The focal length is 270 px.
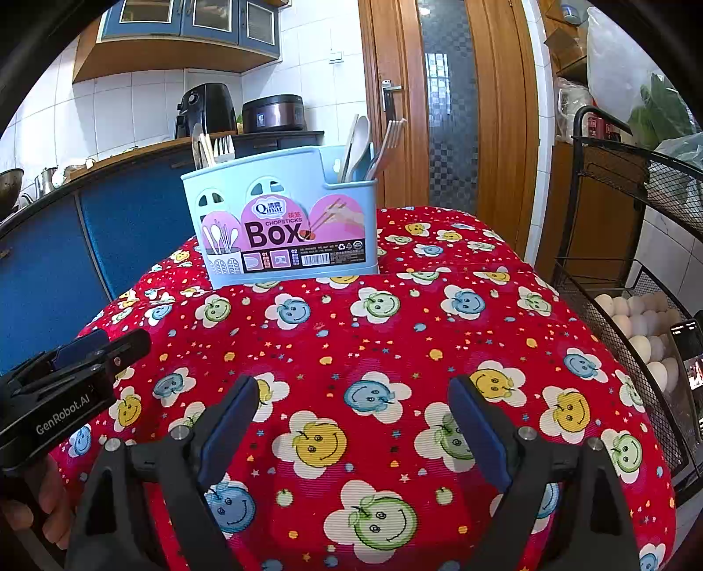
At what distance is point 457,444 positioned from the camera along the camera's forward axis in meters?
0.115

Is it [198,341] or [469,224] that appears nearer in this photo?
[198,341]

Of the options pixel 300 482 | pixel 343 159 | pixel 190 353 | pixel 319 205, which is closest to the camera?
pixel 300 482

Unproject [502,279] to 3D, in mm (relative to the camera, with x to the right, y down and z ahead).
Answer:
(144, -25, 231)

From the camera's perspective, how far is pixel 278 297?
0.775 feet

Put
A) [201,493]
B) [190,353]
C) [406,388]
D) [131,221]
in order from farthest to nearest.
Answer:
1. [131,221]
2. [190,353]
3. [406,388]
4. [201,493]

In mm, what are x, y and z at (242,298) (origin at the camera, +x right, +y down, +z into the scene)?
(-102, -7, 237)

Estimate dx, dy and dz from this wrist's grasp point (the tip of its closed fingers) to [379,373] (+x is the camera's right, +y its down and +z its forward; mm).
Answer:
(16, 6, 35)

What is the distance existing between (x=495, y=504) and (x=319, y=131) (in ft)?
4.981

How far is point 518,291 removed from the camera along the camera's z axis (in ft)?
0.710

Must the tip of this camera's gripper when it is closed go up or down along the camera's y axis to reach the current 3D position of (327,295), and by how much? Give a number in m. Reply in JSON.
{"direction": "up", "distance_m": 0.045}

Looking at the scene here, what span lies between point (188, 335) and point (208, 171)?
15.1cm

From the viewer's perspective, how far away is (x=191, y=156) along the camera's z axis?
0.595 m

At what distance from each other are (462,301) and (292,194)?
171mm

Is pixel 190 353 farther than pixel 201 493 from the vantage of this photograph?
Yes

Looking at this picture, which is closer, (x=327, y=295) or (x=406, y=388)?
(x=406, y=388)

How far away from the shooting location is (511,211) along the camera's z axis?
1152 millimetres

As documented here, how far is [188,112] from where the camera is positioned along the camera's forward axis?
2.335 ft

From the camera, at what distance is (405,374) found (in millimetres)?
161

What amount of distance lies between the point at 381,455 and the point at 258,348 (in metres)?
0.119

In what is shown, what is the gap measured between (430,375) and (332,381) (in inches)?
2.40

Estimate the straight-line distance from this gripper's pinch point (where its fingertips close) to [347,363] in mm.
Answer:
46

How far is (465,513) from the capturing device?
85 millimetres

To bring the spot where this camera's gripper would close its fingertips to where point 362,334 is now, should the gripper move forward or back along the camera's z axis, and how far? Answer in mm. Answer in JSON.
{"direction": "forward", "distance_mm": 66}

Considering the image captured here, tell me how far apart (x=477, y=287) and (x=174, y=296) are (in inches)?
13.43

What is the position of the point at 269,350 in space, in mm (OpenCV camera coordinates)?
(-60, 33, 189)

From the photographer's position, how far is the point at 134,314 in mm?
231
